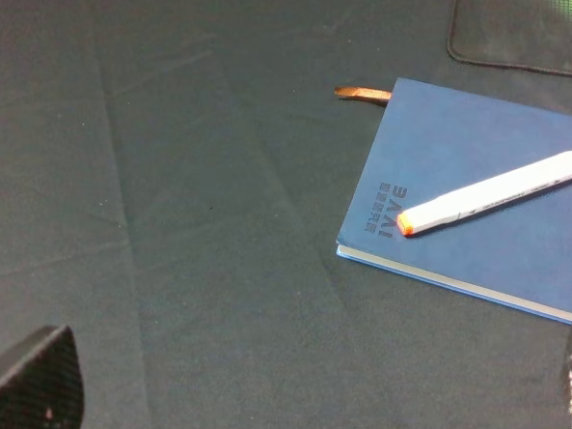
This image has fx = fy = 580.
Range to the pen at (504, 189)? -> 38.2 centimeters
Find out if point (459, 48) is farther than 89 centimeters from the camera -> no
In this image, is point (214, 237) over 20 centimeters away from the camera? -> yes
What is the Euclidean distance between the pen at (504, 189) and point (498, 45)? -> 16.8 centimeters
Checking: how far is point (523, 267) from point (227, 420)? -> 20.3 centimeters
